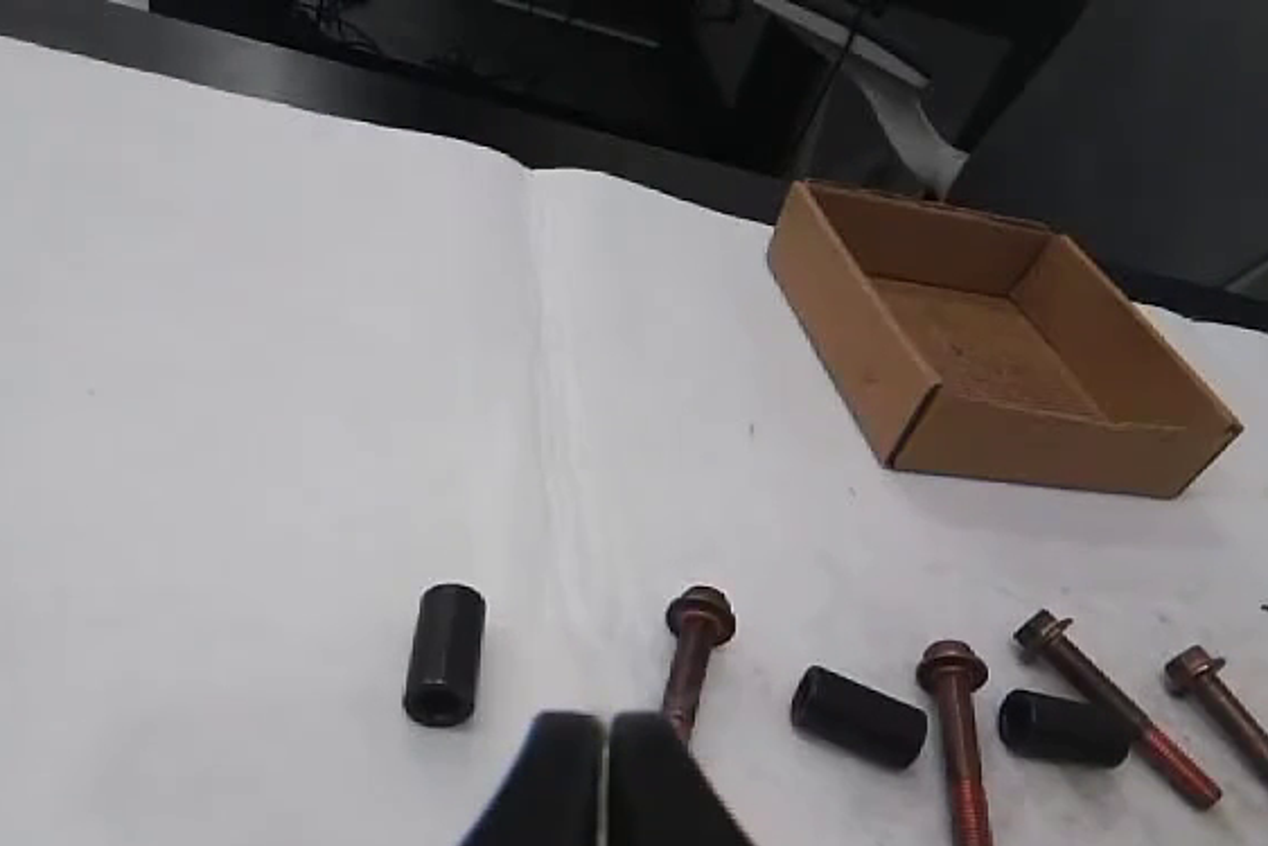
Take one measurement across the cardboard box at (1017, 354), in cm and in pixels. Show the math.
Physical size ≈ 17.0 cm
Edges: (797, 315), (1208, 388)
Size in the image = √((1208 − 797)² + (388 − 315)²) = 417 px
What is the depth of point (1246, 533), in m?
0.468
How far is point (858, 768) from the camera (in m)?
0.302
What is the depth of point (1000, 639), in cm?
36.3
